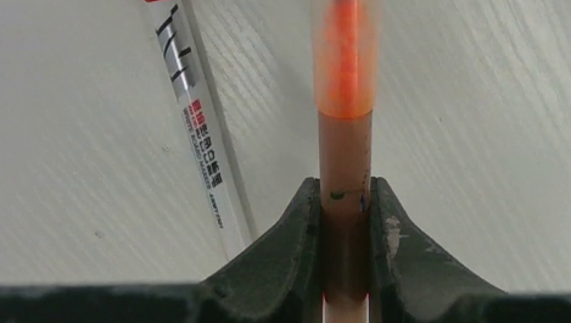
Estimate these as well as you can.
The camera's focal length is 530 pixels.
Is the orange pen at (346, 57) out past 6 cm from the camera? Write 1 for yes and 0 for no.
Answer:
1
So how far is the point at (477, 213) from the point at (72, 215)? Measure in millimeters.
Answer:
About 145 mm.
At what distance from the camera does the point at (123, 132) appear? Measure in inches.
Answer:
Looks like 7.2 in.
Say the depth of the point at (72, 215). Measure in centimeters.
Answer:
The depth is 19.9 cm.
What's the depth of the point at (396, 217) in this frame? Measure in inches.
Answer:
That's 4.3 in.
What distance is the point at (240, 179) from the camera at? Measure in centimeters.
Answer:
Roughly 18.9 cm.
